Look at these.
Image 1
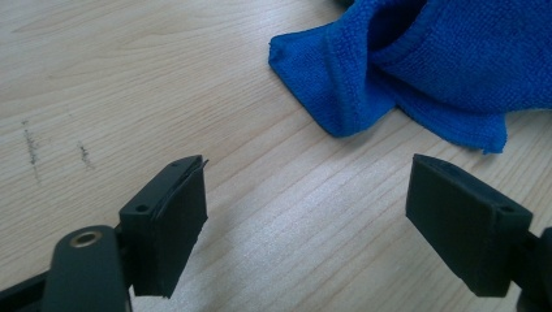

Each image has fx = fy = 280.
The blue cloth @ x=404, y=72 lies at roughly 13 cm from the camera.
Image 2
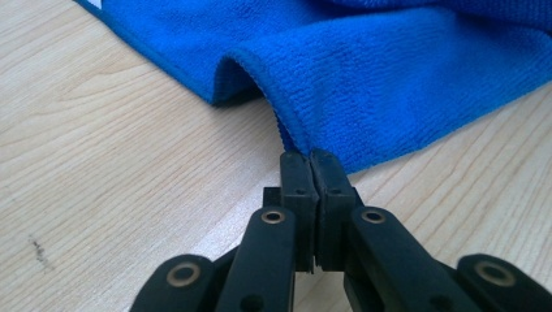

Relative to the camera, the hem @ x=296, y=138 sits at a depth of 10 cm.
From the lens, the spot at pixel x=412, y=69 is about 12 cm away.
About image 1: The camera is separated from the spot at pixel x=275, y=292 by 10 cm.
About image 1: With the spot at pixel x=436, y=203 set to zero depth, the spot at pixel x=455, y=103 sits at 6 cm.
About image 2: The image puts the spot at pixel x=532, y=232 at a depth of 11 cm.
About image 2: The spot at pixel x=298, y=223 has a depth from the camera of 8 cm.
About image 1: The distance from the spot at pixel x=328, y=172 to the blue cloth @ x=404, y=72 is 6 cm.
